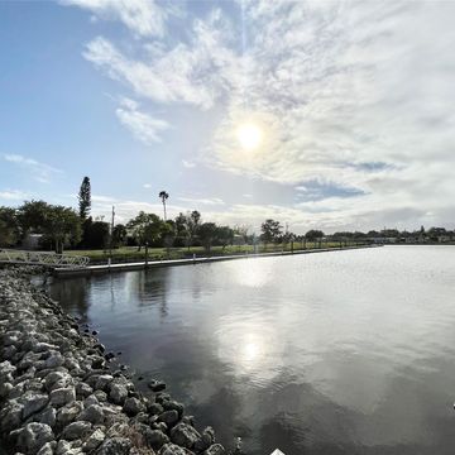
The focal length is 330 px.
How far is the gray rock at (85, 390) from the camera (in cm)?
600.4
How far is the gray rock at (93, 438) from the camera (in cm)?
432.0
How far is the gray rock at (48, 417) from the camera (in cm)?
479.5
